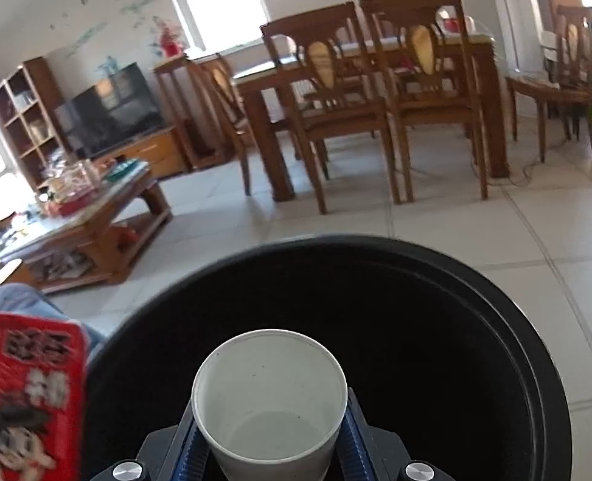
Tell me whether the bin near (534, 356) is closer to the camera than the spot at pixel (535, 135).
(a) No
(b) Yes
b
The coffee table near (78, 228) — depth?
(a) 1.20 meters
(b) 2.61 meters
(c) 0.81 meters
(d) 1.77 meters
d
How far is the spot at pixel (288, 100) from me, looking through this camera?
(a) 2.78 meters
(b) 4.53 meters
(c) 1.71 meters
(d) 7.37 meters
c
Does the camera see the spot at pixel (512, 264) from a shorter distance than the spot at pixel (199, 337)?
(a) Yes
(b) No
b
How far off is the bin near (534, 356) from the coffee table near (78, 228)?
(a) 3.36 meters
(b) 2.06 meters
b
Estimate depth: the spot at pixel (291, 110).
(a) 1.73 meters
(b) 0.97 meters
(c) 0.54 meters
a
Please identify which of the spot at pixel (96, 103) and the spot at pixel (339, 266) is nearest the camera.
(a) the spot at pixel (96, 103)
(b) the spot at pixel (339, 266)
b
